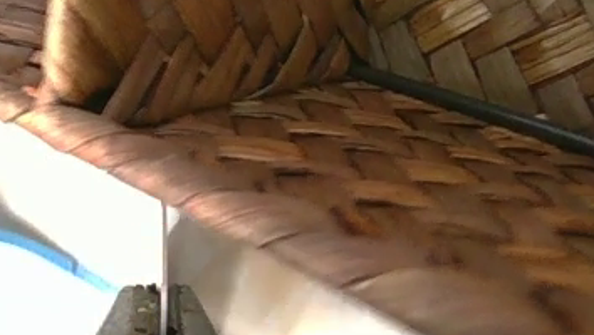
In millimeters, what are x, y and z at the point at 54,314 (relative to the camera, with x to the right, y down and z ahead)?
(-73, 44, 210)

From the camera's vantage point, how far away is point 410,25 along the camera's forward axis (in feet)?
0.470

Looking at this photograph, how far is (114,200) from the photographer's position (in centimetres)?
19.1

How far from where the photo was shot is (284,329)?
17.0 cm

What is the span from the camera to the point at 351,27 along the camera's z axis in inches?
5.72

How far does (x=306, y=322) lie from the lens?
167 mm

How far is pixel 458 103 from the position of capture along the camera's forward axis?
14.1 cm

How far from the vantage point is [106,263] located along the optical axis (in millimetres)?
199

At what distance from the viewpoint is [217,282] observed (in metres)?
0.178

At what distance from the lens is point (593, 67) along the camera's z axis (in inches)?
5.02

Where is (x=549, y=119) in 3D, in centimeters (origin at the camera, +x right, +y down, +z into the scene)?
(4.3, -0.8, 13.4)
